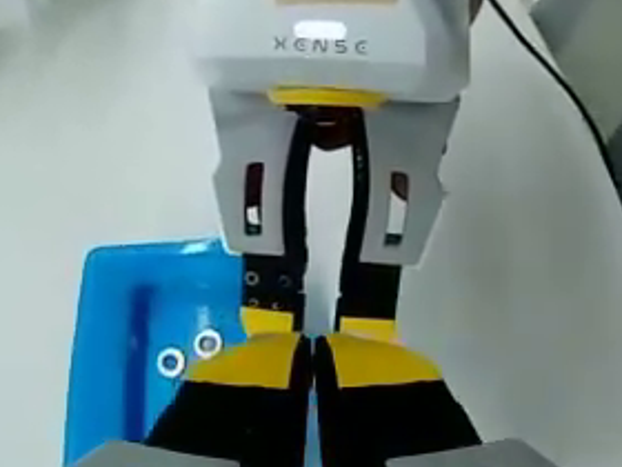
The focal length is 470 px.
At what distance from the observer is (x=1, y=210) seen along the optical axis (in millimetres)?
370

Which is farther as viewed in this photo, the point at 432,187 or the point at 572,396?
the point at 572,396

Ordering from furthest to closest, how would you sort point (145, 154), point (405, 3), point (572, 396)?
point (145, 154) → point (572, 396) → point (405, 3)

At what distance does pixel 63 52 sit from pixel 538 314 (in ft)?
1.76

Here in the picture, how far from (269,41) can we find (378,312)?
11.7cm

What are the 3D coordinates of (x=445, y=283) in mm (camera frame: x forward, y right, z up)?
(289, 84, -34)

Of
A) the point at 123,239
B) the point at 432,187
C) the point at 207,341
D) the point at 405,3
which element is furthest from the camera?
the point at 123,239

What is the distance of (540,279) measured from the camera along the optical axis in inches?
10.94

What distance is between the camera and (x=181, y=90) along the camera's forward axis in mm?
400

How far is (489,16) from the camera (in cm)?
38.4

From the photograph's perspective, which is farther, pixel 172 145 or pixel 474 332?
pixel 172 145

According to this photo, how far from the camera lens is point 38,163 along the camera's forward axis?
387mm

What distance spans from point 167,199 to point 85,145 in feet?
0.37

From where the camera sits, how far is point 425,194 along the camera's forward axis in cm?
16.3

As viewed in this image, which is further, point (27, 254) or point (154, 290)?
point (27, 254)

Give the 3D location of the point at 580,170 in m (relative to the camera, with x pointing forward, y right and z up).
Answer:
(0.304, 0.199, 0.037)

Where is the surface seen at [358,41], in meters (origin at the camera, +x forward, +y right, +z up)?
(0.086, 0.010, 0.037)

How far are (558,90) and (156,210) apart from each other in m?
0.34

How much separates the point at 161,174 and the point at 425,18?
0.31 meters

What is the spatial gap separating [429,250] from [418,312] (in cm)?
4.3

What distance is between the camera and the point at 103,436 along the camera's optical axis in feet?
0.82

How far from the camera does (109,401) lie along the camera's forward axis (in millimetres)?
265

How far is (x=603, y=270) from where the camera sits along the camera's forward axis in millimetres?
270
